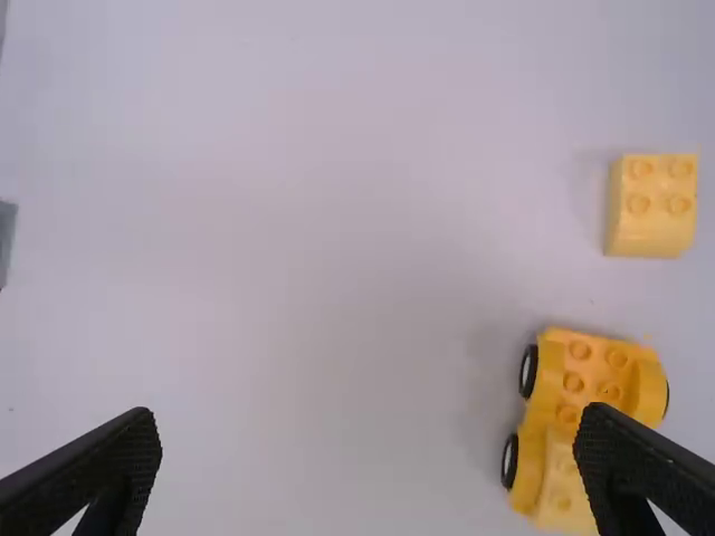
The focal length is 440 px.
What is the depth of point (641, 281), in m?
0.215
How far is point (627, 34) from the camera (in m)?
0.210
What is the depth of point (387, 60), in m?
0.233
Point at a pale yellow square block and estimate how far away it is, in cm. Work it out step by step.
Location: (654, 187)
Opposite edges: (649, 255), (654, 154)
Size in the image = sqrt((654 - 649)^2 + (255 - 154)^2) = 101 px
Real size: about 4.6 cm
Depth = focal length * real size / size in the image = 440 * 4.6 / 101 = 20.0 cm
